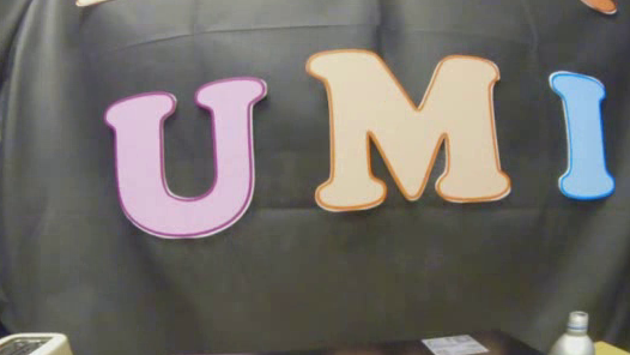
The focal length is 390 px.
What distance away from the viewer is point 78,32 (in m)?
0.685

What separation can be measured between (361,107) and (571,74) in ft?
1.592

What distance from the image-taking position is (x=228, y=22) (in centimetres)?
68.7

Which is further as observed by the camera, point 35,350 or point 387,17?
point 387,17

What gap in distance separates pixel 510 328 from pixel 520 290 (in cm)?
8.5

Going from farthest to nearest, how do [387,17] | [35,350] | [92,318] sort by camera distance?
[387,17] → [92,318] → [35,350]

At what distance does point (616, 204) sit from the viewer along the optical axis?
66.1 centimetres

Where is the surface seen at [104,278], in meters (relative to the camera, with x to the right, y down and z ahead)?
(-0.381, 0.187, 0.611)

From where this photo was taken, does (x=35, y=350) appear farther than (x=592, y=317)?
No

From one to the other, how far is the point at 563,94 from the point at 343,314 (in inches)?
26.51

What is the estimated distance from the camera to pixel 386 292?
62.2 cm

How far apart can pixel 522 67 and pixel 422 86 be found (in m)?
0.235

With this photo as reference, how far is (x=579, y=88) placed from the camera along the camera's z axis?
69.0 cm

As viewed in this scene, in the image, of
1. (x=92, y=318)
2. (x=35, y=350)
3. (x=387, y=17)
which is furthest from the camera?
(x=387, y=17)

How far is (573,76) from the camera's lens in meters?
0.693

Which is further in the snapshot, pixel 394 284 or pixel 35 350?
pixel 394 284

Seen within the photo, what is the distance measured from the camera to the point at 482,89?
2.210 feet

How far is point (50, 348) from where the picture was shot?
34.8 cm

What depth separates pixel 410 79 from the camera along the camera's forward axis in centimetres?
67.1

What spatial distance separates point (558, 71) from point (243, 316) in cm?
83.4

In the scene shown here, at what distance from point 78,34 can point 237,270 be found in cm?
67.9

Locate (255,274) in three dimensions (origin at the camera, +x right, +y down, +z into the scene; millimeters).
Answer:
(-99, 178, 619)

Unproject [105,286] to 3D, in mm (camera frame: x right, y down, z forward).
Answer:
(-380, 202, 609)
